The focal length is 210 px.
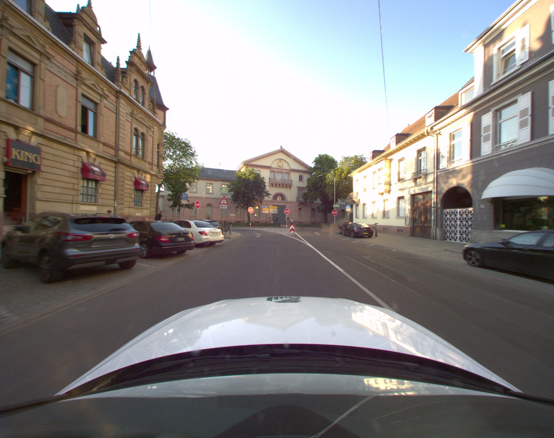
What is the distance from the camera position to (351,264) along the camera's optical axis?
7123 millimetres

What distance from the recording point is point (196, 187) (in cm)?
4190

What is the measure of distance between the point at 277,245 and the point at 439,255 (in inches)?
312

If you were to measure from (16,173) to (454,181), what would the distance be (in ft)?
81.6

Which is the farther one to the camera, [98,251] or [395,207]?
[395,207]

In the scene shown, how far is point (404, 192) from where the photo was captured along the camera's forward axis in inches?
752

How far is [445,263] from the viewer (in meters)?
7.73

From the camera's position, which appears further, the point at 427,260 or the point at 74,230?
the point at 427,260

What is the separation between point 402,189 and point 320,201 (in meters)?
34.0

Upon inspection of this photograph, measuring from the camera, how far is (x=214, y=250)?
1026cm

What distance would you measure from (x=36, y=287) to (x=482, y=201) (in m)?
18.4

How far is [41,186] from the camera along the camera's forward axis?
33.2 feet

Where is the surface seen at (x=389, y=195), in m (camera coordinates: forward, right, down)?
(21.61, 11.35, -2.32)

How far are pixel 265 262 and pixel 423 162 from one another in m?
16.6

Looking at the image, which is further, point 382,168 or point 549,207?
point 382,168

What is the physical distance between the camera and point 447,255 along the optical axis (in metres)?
9.47

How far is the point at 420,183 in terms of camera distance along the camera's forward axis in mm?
16837

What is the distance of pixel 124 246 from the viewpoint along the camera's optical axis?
5.47 m

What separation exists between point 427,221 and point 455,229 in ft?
8.86

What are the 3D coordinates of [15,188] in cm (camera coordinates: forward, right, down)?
(1025, -1313, -140)

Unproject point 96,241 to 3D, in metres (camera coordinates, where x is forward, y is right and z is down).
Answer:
(4.87, -4.33, 0.55)

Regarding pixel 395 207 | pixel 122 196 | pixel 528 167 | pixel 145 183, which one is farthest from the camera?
pixel 395 207

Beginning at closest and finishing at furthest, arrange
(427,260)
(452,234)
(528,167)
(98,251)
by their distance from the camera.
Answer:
1. (98,251)
2. (427,260)
3. (528,167)
4. (452,234)
